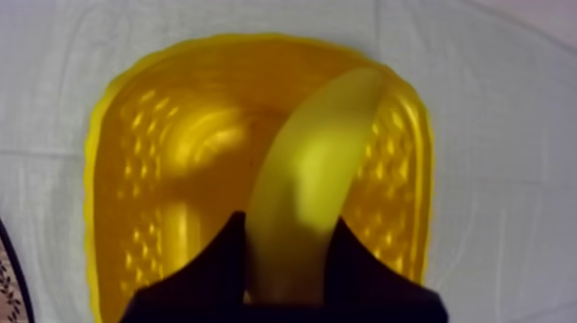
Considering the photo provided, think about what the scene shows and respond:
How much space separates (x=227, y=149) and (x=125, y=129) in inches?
3.63

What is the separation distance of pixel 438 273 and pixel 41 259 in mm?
367

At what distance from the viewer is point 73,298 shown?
0.224 meters

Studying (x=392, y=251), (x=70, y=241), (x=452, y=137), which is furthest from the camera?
(x=452, y=137)

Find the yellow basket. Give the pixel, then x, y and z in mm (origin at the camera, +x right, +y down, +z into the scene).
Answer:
[95, 180], at (-94, 8, 134)

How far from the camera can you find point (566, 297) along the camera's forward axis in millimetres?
342

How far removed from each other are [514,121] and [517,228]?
4.75 inches

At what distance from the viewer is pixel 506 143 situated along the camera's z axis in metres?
0.307

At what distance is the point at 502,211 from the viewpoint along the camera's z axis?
0.307 metres

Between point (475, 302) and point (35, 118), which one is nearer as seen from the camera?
point (35, 118)

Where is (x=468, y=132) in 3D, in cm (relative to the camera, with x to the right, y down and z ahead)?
(16.7, -2.9, 29.6)

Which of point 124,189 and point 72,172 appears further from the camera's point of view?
point 72,172

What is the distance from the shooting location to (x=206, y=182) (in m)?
0.237

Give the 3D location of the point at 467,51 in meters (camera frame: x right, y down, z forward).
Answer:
(0.174, -0.114, 0.297)

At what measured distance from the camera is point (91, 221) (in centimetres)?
13.3

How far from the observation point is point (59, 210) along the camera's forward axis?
22.4 centimetres

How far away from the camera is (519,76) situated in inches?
12.33

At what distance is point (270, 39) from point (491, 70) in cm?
26.8
